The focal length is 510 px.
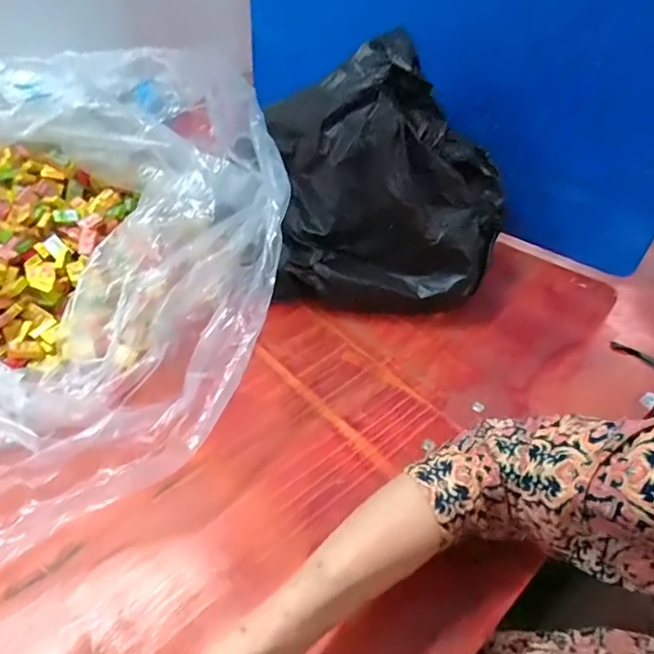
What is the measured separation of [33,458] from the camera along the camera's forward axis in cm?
37.5

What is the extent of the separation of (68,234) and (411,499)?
1.519ft

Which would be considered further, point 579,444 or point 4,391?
point 4,391

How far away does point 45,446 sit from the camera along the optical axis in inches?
14.81

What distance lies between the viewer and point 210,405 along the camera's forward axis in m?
0.370

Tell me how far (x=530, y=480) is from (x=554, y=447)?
25 millimetres

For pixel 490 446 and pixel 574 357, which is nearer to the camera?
pixel 490 446

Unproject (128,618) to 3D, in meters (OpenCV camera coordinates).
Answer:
(-0.130, 0.192, 0.335)

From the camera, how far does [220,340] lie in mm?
438

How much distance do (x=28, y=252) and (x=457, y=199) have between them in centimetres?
43.8

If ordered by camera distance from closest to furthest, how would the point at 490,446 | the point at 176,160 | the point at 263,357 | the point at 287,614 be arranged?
the point at 287,614
the point at 490,446
the point at 263,357
the point at 176,160

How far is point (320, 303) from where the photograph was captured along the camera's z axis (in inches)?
21.79

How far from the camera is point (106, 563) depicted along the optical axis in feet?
1.180

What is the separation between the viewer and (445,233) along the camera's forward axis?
503 mm

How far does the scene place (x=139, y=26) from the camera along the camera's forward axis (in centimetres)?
80.3

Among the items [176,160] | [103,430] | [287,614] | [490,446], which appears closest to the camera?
[287,614]

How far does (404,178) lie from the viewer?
1.574ft

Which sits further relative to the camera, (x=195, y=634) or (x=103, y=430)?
(x=103, y=430)

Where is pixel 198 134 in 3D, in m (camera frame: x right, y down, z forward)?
(-0.163, -0.244, 0.646)

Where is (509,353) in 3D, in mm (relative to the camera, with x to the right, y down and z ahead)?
(192, 28, 535)

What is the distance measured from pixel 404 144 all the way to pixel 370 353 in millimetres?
205

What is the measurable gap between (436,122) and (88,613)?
1.608ft

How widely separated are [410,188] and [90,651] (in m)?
0.437
